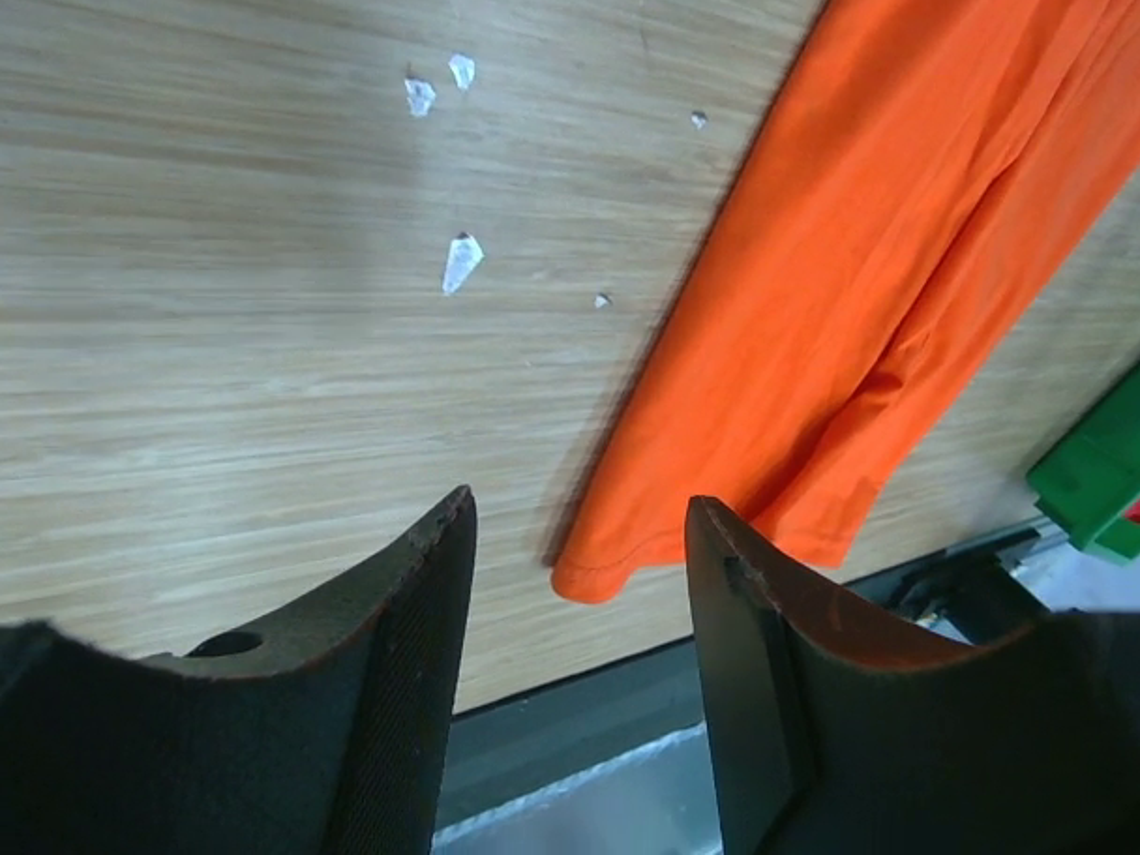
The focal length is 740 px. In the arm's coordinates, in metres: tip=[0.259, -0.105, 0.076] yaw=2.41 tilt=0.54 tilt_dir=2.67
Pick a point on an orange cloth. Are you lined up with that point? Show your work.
Orange cloth: pixel (968, 105)
Where the gripper would land: (457, 328)
Offset right in the image ≈ 0.173 m
Offset up in the image ≈ 0.029 m
Image right, in the arm's axes = (cos(yaw), sin(yaw)) = (cos(2.41), sin(2.41)) = (-0.744, 0.668)
Image up, in the arm's axes = (-sin(yaw), cos(yaw)) = (-0.668, -0.744)
Move = offset right × image right + offset up × image up = 0.173 × (-0.744, 0.668) + 0.029 × (-0.668, -0.744) = (-0.148, 0.094) m
New position = tip + move = (0.259, -0.105) + (-0.148, 0.094) = (0.111, -0.011) m
Distance to move = √((-0.148)² + 0.094²) = 0.175 m
Lined up (within 0.02 m)? 0.175 ≥ 0.02, so no
